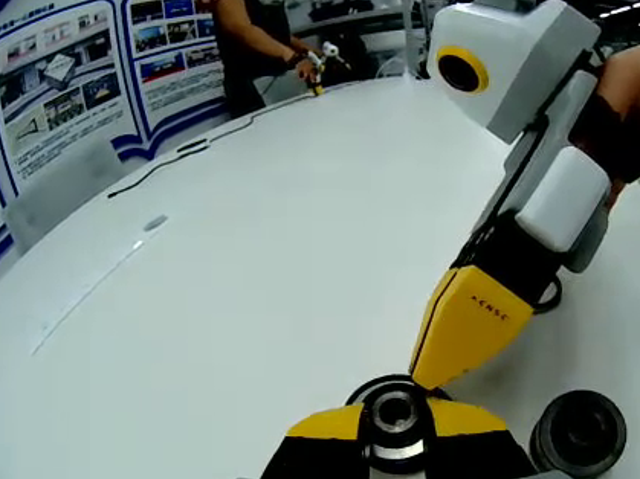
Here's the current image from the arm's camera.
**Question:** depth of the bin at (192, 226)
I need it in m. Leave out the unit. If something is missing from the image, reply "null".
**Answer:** null

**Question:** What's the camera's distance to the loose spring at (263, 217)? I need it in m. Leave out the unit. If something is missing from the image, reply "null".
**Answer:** null

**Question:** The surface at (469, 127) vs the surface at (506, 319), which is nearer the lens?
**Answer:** surface at (506, 319)

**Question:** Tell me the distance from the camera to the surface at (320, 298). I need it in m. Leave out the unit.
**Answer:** 0.21

